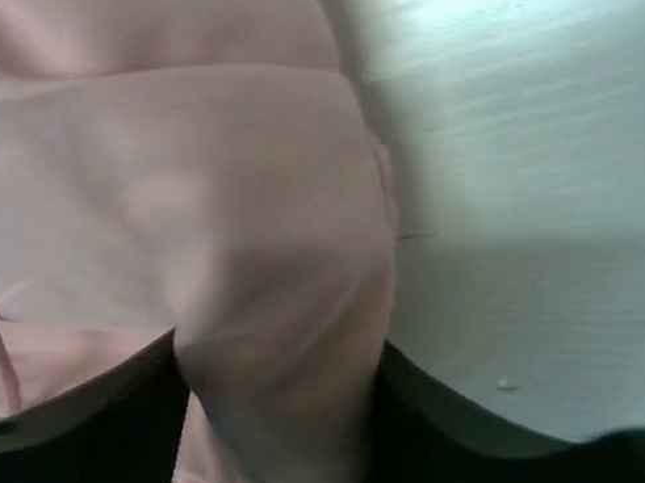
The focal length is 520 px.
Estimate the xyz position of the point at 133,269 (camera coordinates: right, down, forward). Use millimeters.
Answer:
(-61, 9, 161)

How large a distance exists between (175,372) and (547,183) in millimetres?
99

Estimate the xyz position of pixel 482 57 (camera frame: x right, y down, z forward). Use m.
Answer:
(0.032, -0.037, 0.107)

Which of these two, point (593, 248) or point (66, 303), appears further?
point (66, 303)

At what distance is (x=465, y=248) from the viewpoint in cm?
12.8

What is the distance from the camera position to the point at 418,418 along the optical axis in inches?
3.43

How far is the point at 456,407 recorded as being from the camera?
8.7 centimetres

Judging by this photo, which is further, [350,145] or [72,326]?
[72,326]

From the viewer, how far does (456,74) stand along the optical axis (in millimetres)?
110

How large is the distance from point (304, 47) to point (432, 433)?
0.085 m

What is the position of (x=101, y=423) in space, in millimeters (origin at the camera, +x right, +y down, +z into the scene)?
(-37, 30, 81)

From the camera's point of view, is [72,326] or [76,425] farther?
[72,326]

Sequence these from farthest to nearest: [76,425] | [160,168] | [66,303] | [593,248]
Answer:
[66,303] > [160,168] > [593,248] > [76,425]

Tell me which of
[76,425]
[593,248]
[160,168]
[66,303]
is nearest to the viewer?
[76,425]

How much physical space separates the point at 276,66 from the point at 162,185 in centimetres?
4.4

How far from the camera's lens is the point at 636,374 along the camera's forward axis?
4.88 inches

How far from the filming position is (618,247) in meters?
0.112

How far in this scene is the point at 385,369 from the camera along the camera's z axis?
0.378 feet

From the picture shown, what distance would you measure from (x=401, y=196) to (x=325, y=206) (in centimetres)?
2.0

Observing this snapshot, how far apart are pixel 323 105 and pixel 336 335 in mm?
53

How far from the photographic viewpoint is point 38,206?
16.7cm

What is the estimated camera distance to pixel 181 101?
5.06 inches

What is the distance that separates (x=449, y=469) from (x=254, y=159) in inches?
3.23
